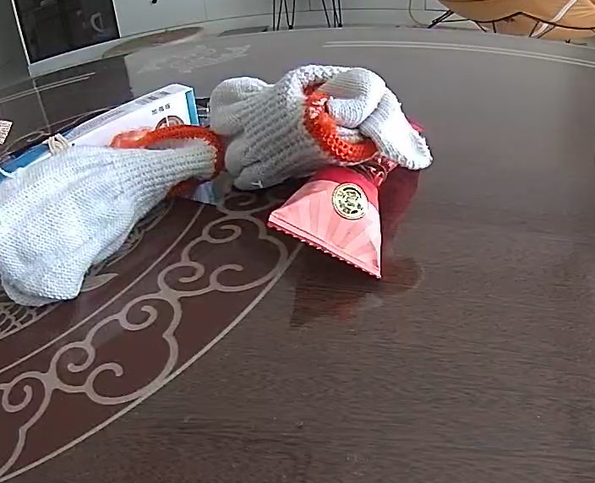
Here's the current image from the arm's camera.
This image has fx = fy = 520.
(1) In this image, which is closer: the spot at (271,365) or the spot at (540,453)? Answer in a sentence.
Solution: Of the spot at (271,365) and the spot at (540,453), the lower depth value goes to the spot at (540,453).
(2) Depth reading at the spot at (108,118)? Answer in a sentence.
Solution: The spot at (108,118) lies at roughly 245 mm from the camera.
(3) Camera-to-spot at (418,249) range? Answer in a sentence.
Solution: The camera is separated from the spot at (418,249) by 191 mm.
